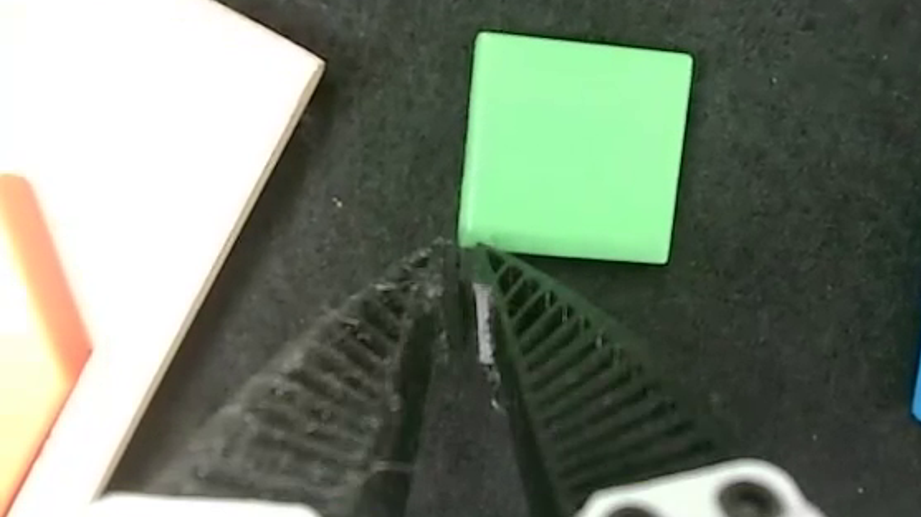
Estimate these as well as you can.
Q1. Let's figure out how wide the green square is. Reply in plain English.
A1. 37 millimetres

